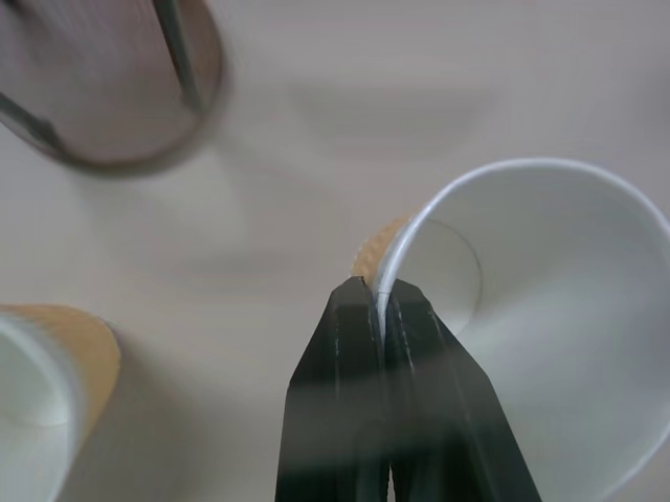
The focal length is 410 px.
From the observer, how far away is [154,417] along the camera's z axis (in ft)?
0.651

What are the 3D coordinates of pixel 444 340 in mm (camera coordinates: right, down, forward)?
(19, 15, 68)

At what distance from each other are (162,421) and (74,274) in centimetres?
8.2

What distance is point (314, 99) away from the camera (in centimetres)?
22.5

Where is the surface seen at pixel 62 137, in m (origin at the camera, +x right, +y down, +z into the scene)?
(-0.125, -0.054, 0.191)

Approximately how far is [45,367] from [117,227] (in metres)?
0.089

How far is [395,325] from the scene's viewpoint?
72 mm

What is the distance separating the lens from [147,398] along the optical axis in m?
0.198

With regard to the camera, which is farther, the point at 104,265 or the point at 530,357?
the point at 104,265

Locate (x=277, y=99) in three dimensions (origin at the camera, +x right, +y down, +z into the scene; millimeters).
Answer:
(-28, -81, 220)

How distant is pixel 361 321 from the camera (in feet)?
0.234

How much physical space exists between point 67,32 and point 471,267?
21.1 centimetres

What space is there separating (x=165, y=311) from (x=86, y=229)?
5.4 centimetres

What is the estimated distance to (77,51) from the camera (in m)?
0.192

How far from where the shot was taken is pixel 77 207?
0.193m

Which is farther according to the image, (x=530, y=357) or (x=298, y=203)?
(x=298, y=203)

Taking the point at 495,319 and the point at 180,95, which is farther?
the point at 180,95

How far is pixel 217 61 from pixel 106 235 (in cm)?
10.4

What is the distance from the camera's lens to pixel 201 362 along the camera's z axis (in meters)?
0.206

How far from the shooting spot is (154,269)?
20.2 cm

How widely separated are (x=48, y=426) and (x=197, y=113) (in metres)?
0.163
